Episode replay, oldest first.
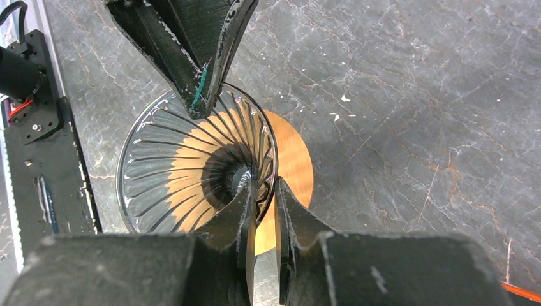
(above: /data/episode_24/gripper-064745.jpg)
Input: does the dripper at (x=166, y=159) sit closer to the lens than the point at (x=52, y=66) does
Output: yes
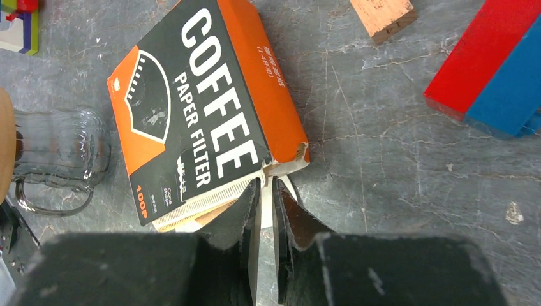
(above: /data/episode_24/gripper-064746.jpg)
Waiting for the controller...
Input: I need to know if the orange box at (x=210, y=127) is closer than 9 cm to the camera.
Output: no
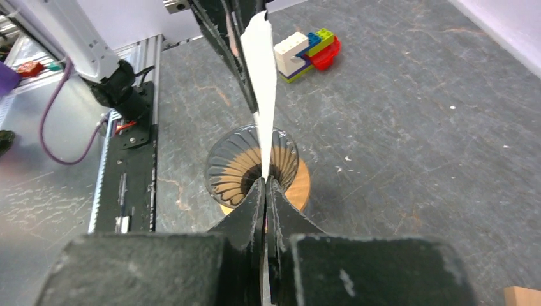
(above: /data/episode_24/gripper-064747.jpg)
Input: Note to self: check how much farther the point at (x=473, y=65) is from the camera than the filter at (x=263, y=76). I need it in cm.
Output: about 36.0 cm
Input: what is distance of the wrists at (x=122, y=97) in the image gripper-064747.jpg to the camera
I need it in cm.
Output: about 56.5 cm
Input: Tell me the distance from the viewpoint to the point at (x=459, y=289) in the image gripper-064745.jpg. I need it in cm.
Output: about 3.0 cm
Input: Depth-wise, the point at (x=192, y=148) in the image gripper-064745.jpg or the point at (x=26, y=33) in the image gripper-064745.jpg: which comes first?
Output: the point at (x=192, y=148) in the image gripper-064745.jpg
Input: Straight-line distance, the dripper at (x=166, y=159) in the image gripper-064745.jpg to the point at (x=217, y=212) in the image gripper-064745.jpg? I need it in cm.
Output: about 5.6 cm
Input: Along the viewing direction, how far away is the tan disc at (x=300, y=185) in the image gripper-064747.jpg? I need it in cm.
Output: about 34.0 cm
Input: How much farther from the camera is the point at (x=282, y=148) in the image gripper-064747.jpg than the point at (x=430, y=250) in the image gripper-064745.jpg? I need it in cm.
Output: 29.4 cm
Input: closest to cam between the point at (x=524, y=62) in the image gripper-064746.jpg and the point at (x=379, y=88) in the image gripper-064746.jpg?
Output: the point at (x=524, y=62) in the image gripper-064746.jpg
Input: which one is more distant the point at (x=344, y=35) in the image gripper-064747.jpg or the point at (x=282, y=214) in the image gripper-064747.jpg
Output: the point at (x=344, y=35) in the image gripper-064747.jpg
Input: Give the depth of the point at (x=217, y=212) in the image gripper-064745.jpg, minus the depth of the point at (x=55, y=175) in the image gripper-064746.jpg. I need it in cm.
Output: -8.3 cm
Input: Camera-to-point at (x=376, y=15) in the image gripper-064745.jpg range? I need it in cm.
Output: about 33.6 cm
